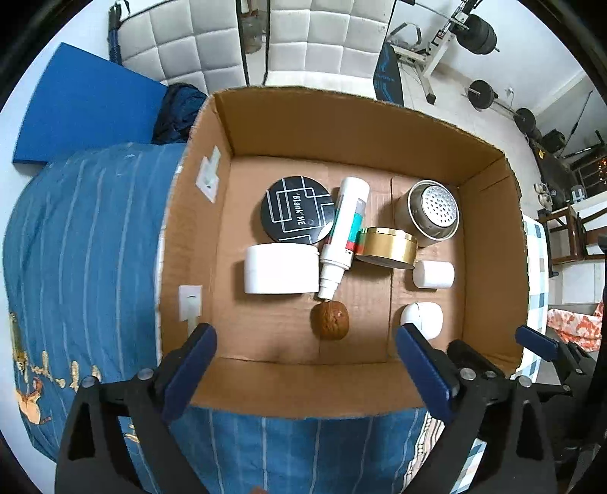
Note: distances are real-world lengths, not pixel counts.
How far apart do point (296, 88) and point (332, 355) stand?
26.0cm

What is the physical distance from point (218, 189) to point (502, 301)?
333 millimetres

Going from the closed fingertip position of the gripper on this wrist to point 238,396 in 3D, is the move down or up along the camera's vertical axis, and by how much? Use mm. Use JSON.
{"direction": "down", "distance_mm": 66}

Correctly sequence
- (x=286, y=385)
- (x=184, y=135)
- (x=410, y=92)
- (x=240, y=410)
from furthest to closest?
(x=410, y=92)
(x=184, y=135)
(x=286, y=385)
(x=240, y=410)

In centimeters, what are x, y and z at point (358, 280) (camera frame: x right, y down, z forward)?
(5.7, 2.6, 24.6)

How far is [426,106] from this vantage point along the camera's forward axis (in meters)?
1.19

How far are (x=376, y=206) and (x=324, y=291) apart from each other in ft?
0.38

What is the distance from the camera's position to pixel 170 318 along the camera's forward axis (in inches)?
5.69

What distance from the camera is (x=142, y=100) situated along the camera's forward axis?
0.40 metres

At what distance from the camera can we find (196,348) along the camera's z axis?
0.09 meters

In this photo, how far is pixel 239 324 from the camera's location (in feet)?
0.75

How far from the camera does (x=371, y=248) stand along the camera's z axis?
21.1 centimetres

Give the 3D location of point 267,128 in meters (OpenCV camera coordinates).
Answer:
(-0.039, -0.129, 0.206)

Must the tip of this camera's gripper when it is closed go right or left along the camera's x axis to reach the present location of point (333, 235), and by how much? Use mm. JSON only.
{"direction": "right", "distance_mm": 27}

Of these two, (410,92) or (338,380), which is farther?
(410,92)

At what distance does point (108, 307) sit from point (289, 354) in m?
0.24

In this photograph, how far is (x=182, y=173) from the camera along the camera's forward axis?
147mm

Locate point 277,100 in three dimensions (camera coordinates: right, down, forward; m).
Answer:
(-0.024, -0.136, 0.170)

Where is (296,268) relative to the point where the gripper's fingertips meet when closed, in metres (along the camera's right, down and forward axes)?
(-0.007, -0.026, 0.054)

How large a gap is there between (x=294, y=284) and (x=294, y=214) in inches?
2.79

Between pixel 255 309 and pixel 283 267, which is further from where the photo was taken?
pixel 255 309

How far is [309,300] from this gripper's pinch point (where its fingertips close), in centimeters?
10.8

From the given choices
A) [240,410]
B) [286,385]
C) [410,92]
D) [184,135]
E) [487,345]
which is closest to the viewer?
[240,410]

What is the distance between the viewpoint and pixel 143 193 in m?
0.23

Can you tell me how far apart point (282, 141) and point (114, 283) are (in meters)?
0.26

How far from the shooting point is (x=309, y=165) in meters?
0.26

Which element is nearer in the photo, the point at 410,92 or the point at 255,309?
the point at 255,309
